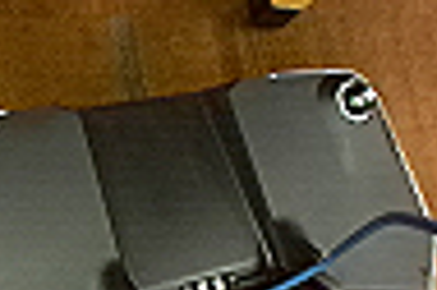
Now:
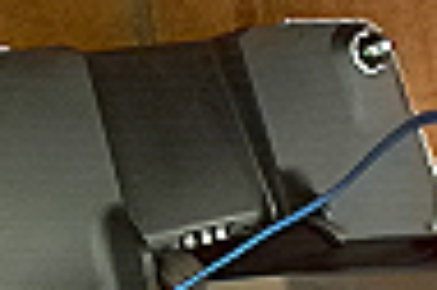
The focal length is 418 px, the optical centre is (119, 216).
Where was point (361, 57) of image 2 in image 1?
[347, 107]
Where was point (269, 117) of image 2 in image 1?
[260, 170]
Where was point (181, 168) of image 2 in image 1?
[177, 219]
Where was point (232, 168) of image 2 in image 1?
[227, 217]
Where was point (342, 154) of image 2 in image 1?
[334, 200]
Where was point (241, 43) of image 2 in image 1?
[230, 97]
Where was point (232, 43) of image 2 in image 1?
[222, 96]
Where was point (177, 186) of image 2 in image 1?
[173, 237]
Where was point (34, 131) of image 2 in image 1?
[31, 189]
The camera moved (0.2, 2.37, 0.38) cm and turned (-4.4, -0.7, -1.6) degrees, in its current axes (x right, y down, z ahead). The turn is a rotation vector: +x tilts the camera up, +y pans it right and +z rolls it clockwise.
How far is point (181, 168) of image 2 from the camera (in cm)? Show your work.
Match in image 1: (177, 219)
Lens distortion: small
With the camera's turn undone = (177, 219) rotated by (4.4, 0.7, 1.6) degrees = (183, 189)
Parallax in y = 189 - 168 = 21 px
Pixels from centre = 189 - 216 = -27 px
Depth = (focal length * move down - pixels from centre * move ahead) / parallax = (418 * 2.37 - (-27) * 0.38) / 21 = (990.66 - (-10.26)) / 21 = 1000.92 / 21 = 47.7 cm
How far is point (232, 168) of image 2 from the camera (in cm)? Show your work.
Match in image 1: (227, 217)
Lens distortion: small
With the camera's turn undone = (227, 217) rotated by (4.4, 0.7, 1.6) degrees = (233, 188)
Parallax in y = 188 - 168 = 20 px
Pixels from centre = 188 - 216 = -28 px
Depth = (focal length * move down - pixels from centre * move ahead) / parallax = (418 * 2.37 - (-28) * 0.38) / 20 = (990.66 - (-10.64)) / 20 = 1001.3 / 20 = 50.1 cm
